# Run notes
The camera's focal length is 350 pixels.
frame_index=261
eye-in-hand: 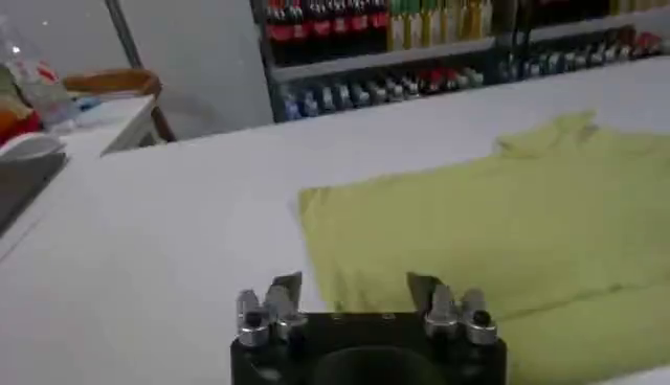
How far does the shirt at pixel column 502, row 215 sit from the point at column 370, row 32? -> 44.6 in
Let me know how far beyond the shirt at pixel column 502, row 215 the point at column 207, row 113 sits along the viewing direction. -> 59.7 in
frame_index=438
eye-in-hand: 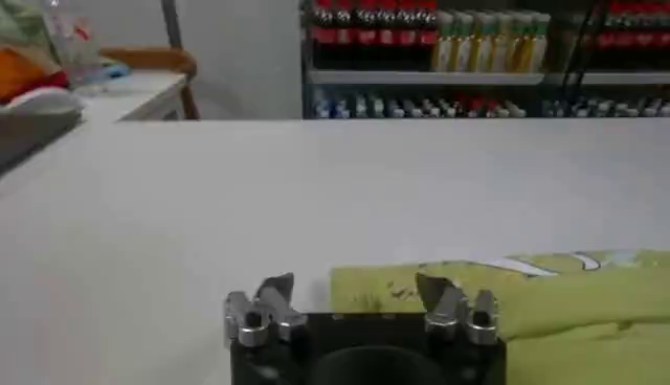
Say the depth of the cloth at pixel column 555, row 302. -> 9.9 in
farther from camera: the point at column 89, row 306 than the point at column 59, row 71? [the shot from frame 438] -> no
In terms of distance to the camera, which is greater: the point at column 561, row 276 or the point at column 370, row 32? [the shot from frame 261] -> the point at column 370, row 32
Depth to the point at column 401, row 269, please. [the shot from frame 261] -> 12.4 in
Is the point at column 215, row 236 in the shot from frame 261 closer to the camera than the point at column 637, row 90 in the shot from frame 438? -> yes
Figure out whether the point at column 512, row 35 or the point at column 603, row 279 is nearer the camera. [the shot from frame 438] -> the point at column 603, row 279
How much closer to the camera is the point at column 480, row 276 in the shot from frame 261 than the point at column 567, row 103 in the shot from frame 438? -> 38.3 in
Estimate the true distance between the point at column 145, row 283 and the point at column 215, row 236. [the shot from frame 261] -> 3.3 in
